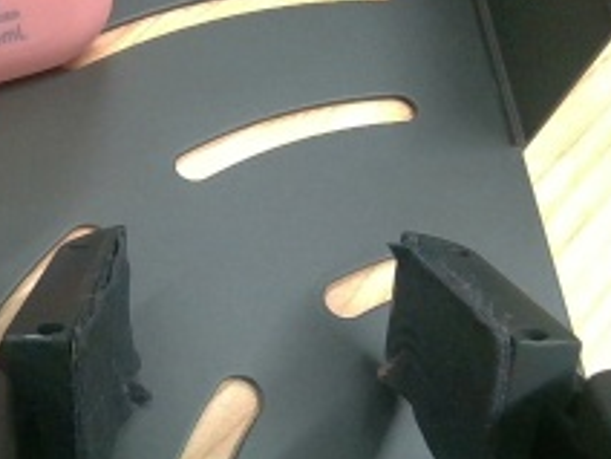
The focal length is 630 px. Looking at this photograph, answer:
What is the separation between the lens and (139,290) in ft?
0.363

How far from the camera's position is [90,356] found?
6.8 centimetres

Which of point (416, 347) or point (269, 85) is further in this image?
point (269, 85)

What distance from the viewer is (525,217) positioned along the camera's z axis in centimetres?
13.7

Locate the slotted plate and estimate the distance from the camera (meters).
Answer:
(286,76), 0.146 meters

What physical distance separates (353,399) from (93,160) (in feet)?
0.225

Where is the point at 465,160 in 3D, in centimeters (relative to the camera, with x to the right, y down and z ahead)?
(3.4, -1.5, 14.3)

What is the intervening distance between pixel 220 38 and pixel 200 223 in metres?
0.052

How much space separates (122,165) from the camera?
0.124 m

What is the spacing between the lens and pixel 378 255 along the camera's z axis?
12.5 centimetres

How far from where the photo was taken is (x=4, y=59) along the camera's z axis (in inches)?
4.61

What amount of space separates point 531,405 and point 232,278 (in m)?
0.062

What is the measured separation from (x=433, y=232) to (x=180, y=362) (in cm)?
5.8

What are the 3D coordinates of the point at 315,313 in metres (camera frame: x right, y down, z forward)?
(0.002, 0.015, 0.116)

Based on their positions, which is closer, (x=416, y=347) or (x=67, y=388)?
(x=67, y=388)

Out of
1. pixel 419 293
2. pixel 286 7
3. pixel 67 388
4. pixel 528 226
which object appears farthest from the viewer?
pixel 286 7

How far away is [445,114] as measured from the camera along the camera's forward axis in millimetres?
149

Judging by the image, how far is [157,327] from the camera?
108 mm
